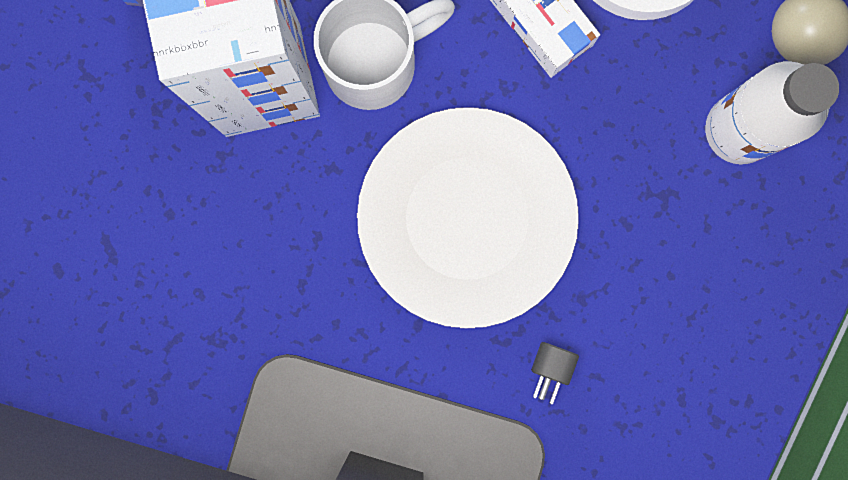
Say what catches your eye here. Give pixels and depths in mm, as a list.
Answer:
- plug (553, 368): 835 mm
- mug (373, 47): 874 mm

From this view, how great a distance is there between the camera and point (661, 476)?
0.860 meters

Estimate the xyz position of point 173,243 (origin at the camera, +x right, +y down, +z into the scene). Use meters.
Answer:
(-0.185, 0.003, 0.870)

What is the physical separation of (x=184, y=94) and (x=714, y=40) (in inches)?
15.95

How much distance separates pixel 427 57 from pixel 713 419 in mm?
341

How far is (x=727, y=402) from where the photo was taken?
0.863 m

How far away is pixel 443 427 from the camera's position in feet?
2.796

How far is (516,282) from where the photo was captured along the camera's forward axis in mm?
857

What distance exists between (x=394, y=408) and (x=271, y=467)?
0.323 ft

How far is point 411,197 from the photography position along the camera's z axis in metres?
0.868

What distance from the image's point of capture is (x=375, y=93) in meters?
0.813

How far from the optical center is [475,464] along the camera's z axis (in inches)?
33.49

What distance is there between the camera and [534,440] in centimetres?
85.2

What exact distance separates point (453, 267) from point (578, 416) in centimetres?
14.3

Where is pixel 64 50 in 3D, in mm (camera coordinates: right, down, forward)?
(-269, -142, 878)
